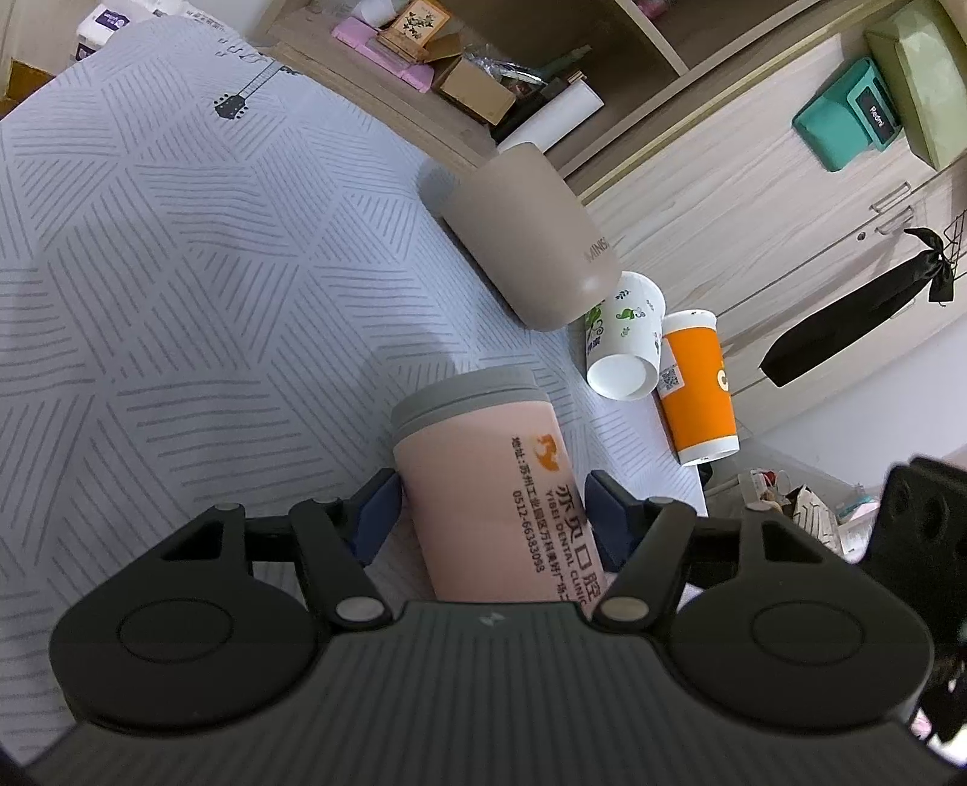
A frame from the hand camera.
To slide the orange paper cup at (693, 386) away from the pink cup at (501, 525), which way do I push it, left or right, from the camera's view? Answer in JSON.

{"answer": "right"}

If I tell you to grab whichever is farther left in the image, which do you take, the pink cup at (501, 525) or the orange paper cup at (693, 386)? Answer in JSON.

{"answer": "the pink cup"}

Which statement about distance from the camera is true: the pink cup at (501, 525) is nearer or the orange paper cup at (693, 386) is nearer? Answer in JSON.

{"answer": "the pink cup is nearer"}

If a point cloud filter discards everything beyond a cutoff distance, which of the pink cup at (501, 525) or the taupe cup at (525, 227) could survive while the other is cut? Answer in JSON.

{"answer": "the pink cup"}

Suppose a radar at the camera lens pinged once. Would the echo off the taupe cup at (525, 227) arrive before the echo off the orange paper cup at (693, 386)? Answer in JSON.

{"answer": "yes"}

